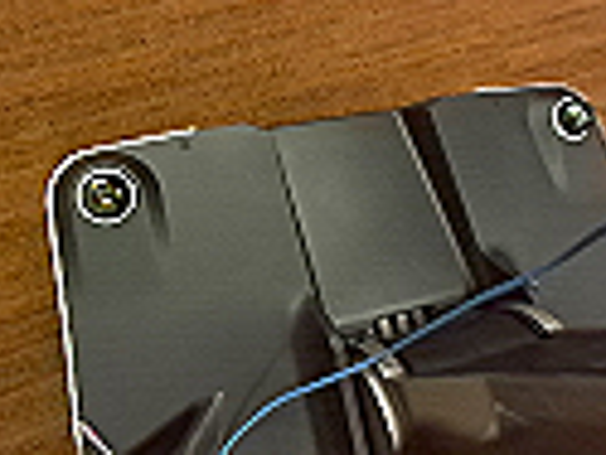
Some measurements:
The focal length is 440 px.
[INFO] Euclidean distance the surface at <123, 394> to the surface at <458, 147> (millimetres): 430
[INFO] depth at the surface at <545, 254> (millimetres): 511
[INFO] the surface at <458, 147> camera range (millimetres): 512
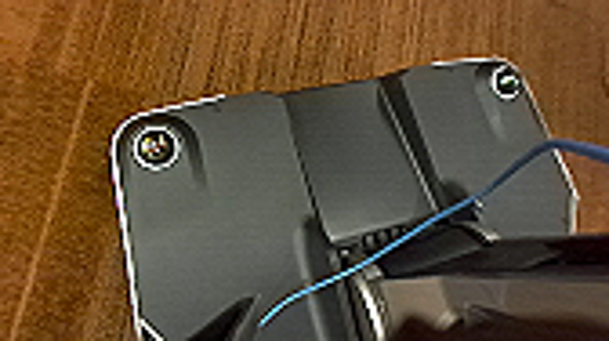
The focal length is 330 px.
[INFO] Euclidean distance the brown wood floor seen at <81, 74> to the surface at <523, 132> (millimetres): 820
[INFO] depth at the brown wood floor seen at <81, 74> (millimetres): 655
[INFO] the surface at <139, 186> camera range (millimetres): 394
